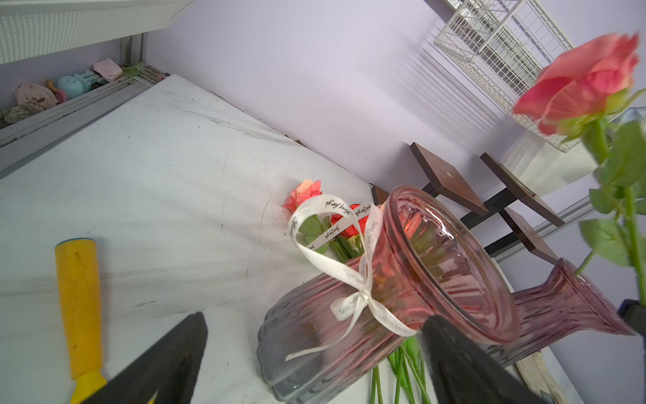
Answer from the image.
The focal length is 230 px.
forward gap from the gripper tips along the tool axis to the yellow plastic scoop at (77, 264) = 8 centimeters
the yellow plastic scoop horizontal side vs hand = Left
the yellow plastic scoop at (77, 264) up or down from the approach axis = Down
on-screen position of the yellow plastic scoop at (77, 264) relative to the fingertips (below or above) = Above
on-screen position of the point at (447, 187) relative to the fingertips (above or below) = Above
